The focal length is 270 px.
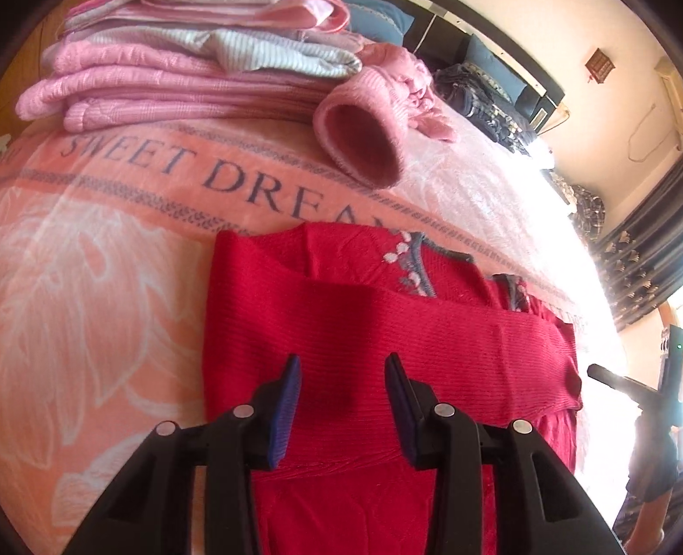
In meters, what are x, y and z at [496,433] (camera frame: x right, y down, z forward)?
(0.051, 0.051, 0.066)

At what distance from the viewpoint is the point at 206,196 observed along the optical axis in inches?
7.47

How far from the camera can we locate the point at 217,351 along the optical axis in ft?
0.431

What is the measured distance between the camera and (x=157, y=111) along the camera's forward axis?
0.198m

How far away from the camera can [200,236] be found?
172 mm

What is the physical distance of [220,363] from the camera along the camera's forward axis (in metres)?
0.129

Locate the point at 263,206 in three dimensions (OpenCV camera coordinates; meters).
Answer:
(-0.064, -0.058, 0.209)

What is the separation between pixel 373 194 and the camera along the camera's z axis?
27.5 cm

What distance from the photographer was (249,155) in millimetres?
233

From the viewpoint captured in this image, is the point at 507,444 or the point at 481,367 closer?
the point at 507,444

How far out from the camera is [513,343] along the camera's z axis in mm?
224

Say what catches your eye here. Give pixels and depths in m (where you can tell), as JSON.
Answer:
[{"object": "pink sweater", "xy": [378, 112], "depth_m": 0.208}, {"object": "pink blanket", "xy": [81, 277]}, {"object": "red sweater", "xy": [387, 334], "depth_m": 0.168}]

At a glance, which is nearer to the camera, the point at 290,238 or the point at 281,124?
the point at 290,238

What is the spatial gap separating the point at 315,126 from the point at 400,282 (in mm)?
172

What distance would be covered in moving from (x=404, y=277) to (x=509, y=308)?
0.491ft

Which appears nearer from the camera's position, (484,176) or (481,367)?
(481,367)

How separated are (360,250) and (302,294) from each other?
6.8 cm

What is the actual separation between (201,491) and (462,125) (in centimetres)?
98.7
